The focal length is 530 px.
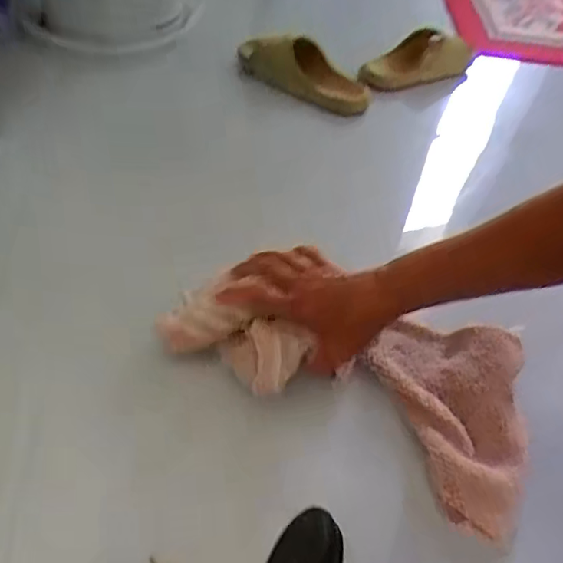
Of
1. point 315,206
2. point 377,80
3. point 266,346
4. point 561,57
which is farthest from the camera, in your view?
point 561,57

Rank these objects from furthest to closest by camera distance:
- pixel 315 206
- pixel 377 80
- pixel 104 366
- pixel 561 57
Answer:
pixel 561 57
pixel 315 206
pixel 377 80
pixel 104 366

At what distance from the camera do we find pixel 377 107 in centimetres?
99.8

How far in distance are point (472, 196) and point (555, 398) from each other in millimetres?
2074

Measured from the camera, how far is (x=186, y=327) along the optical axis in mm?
553

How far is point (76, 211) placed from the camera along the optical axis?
1.052m

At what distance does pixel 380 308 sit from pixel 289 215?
0.669 m

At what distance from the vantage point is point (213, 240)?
44.33 inches

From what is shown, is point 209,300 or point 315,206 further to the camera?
point 315,206

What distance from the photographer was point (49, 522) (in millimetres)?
586

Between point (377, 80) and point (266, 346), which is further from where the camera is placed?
point (377, 80)

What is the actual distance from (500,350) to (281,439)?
0.264 metres

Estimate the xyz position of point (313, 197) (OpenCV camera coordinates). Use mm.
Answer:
(66, -173, 1086)

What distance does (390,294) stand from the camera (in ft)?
1.529

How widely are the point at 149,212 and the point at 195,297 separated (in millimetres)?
583

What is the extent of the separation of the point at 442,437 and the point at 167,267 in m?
0.915

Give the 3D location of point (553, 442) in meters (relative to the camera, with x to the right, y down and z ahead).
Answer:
(0.318, 0.188, 0.617)

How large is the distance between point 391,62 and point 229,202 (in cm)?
40.7

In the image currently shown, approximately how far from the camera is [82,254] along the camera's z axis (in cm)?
120.8

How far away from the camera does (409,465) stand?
611 millimetres

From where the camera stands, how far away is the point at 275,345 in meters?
0.500

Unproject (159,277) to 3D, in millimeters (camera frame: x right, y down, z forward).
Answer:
(-308, -11, 1327)

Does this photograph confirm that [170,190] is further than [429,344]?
Yes
